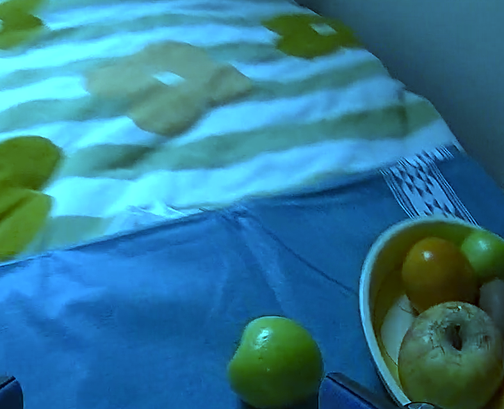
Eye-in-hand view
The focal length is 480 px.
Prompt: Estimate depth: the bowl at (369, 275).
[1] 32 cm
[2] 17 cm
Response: 1

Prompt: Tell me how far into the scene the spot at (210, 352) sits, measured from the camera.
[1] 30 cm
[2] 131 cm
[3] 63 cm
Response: 1

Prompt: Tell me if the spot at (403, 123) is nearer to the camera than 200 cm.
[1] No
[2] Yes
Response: 2

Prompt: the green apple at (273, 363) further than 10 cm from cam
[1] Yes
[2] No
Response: 1

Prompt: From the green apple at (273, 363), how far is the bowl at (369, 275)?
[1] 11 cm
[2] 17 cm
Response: 1

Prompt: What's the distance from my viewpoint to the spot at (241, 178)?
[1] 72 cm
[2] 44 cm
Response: 1

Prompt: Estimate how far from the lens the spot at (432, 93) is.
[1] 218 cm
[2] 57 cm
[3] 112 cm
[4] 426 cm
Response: 3

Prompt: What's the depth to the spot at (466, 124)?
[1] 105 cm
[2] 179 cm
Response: 1

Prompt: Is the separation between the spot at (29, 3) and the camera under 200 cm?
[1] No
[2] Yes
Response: 2

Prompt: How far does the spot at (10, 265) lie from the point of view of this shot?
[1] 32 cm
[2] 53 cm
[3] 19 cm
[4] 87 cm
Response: 1

